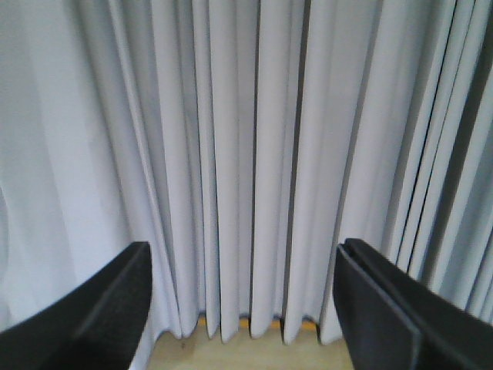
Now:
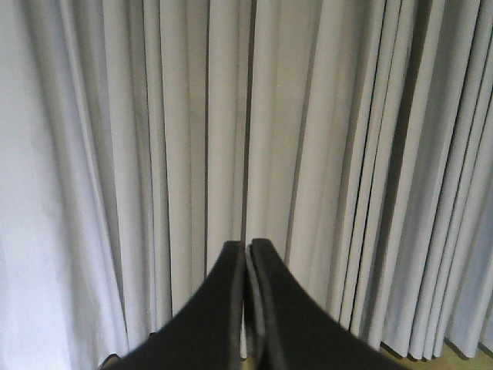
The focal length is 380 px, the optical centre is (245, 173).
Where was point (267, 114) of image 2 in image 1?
[318, 115]
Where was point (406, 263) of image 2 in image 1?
[460, 263]
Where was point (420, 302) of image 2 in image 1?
[473, 302]
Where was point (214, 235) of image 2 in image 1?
[261, 230]
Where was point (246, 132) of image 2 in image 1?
[295, 131]
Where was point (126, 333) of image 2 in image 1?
[179, 315]
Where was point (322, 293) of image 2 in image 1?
hidden
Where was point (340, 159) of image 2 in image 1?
[394, 159]
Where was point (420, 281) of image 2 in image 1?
[475, 282]
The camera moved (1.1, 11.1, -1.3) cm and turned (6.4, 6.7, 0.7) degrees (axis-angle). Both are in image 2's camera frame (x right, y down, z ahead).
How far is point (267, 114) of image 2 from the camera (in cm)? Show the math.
Match in image 1: (318, 115)
Lens distortion: small
Without the rotation = (318, 115) rotated by (-6.4, -6.7, -0.7) degrees = (272, 158)
Parallax in y = 158 - 114 = 44 px
Pixels from centre = 158 - 173 = -15 px
Depth = (focal length · move down - pixels from centre · move ahead) / parallax = (380 · 11.1 - (-15) · (-1.3)) / 44 = (4218 - 19.5) / 44 = 4198.5 / 44 = 95.4 cm
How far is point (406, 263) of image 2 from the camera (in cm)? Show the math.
Match in image 1: (460, 263)
Lens distortion: small
Without the rotation = (460, 263) rotated by (-6.4, -6.7, -0.7) degrees = (412, 300)
Parallax in y = 300 - 263 = 37 px
Pixels from centre = 300 - 173 = 127 px
Depth = (focal length · move down - pixels from centre · move ahead) / parallax = (380 · 11.1 - 127 · (-1.3)) / 37 = (4218 - (-165.1)) / 37 = 4383.1 / 37 = 118.5 cm
